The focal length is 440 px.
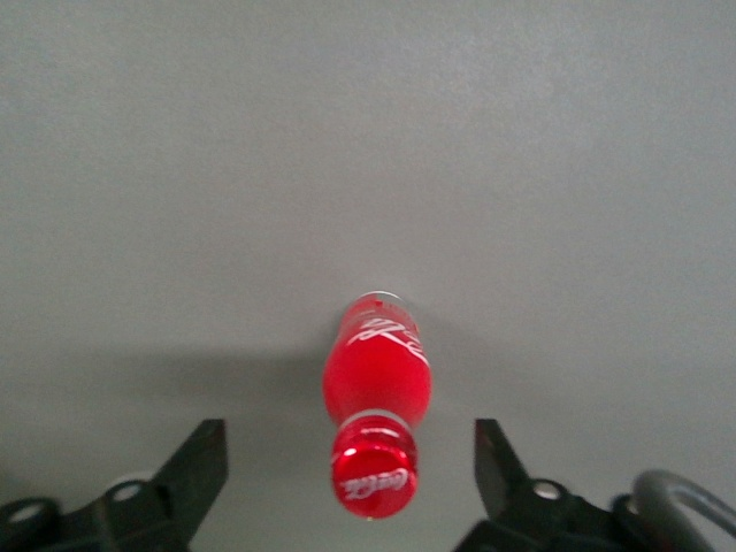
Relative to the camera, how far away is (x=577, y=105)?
0.969 feet

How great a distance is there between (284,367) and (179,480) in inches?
8.25

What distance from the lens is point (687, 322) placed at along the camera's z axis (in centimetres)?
31.7

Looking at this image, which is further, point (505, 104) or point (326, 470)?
point (326, 470)

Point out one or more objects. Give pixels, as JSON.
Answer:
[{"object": "coke bottle", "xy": [377, 404]}]

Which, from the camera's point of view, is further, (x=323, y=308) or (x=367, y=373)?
(x=323, y=308)

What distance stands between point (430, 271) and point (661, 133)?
0.600 ft

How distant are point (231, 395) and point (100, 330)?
0.103 metres

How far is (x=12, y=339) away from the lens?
312 mm

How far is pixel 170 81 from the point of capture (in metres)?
0.290

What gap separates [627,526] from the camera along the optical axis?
86 mm

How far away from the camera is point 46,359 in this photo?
12.38 inches

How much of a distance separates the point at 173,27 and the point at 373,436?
0.296 meters

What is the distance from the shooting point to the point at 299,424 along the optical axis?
323mm

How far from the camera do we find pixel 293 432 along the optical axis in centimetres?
32.4

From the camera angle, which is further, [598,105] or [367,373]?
[598,105]

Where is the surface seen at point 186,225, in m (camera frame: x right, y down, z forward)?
(-0.128, -0.035, 0.303)

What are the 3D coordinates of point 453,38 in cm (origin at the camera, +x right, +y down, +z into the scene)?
(5.3, -15.6, 28.9)
